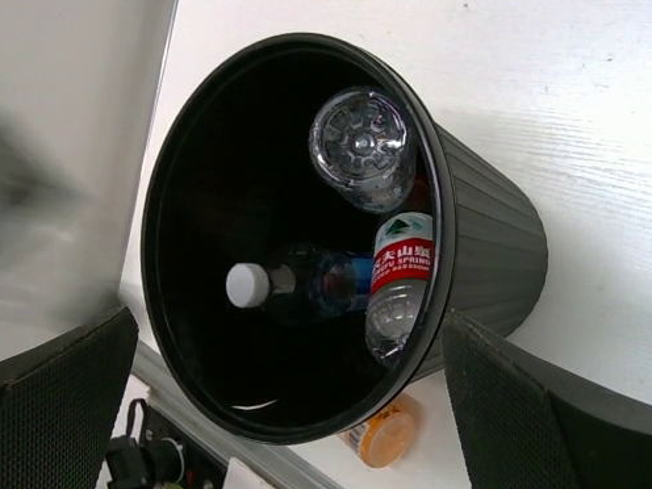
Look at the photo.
Depth-wise, of the red-labelled bottle seen at (x=402, y=280) and the point at (x=617, y=55), the nearer is the red-labelled bottle seen at (x=402, y=280).
Checking the point at (x=450, y=179) against the point at (x=259, y=71), the one with less depth is the point at (x=450, y=179).
For the point at (x=74, y=109) versus the bin seen at (x=500, y=245), closer to the camera is the bin seen at (x=500, y=245).
The front-to-back separation from the point at (x=327, y=412) back to the point at (x=564, y=33) is 17.4 centimetres.
The point at (x=97, y=49) sits 82.0 centimetres from the camera.
